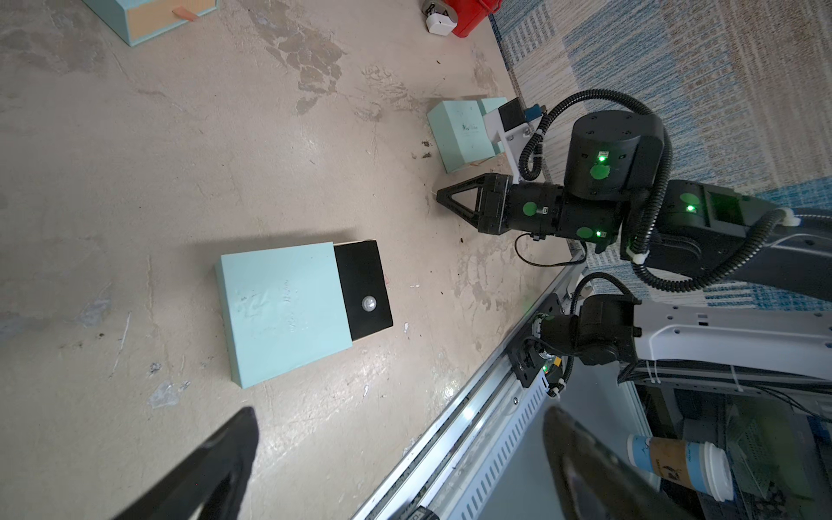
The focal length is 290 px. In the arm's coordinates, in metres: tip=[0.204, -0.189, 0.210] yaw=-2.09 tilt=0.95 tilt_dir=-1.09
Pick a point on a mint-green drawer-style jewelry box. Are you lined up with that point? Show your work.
Mint-green drawer-style jewelry box: at (284, 310)
Going straight down, the gripper lands at: (275, 376)
Error right in the picture ≈ 0.001 m
Error up in the picture ≈ 0.045 m
Picture right, in the arm's axes = (cos(yaw), sin(yaw)) = (cos(-2.09), sin(-2.09)) = (-0.496, -0.868)
Picture up, in the arm's axes = (-sin(yaw), cos(yaw)) = (0.868, -0.496)
Move = error right * picture right + error up * picture up = 0.001 * (-0.496, -0.868) + 0.045 * (0.868, -0.496) = (0.039, -0.023) m
New position = tip + move = (0.204, -0.189) + (0.039, -0.023) = (0.243, -0.212) m
Length of the move = sqrt(0.039^2 + (-0.023)^2) = 0.045 m
Lined up (within 0.02 m)? 0.045 >= 0.02, so no
